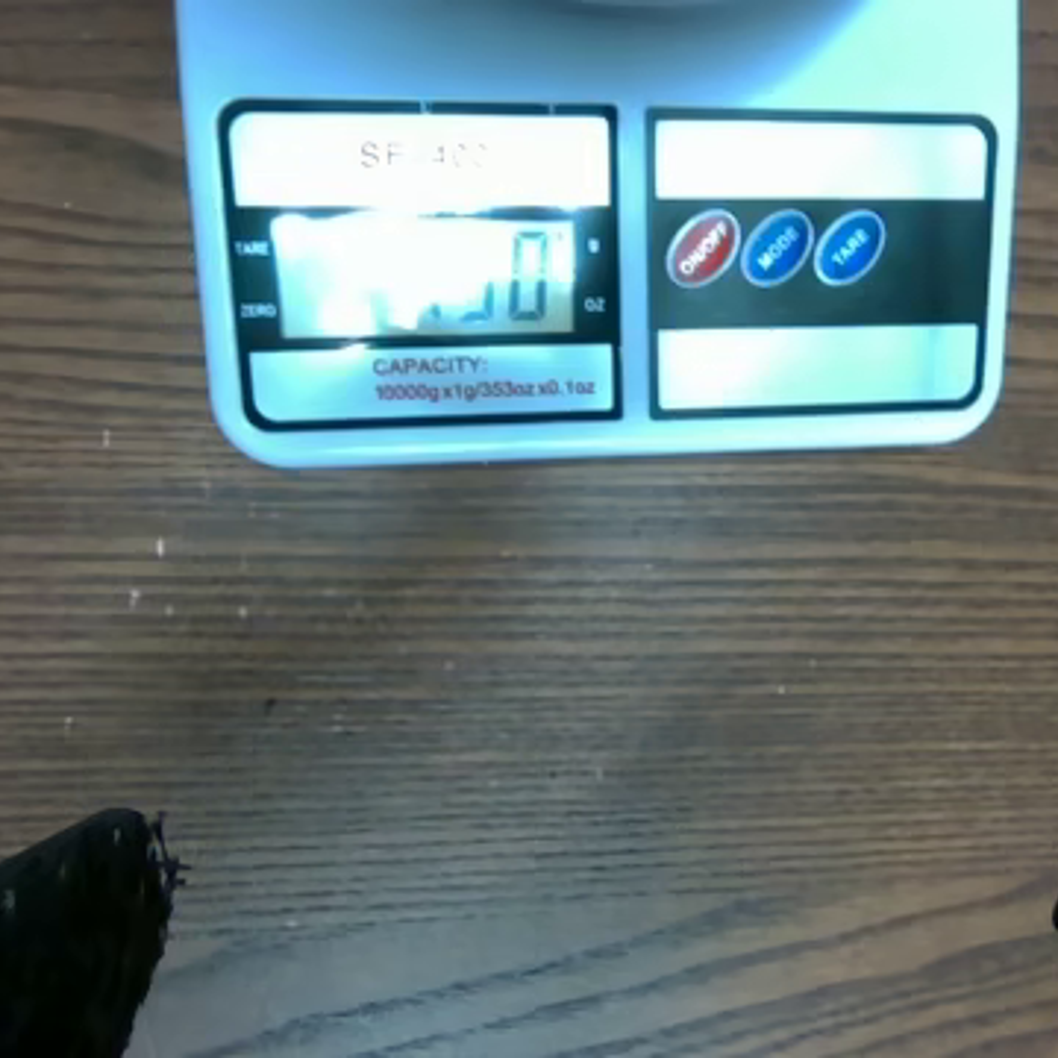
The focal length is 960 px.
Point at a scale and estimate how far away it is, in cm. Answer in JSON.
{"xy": [606, 224], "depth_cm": 17.4}
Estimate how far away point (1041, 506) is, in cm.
21.4
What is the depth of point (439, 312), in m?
0.173
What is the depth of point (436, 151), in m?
0.167
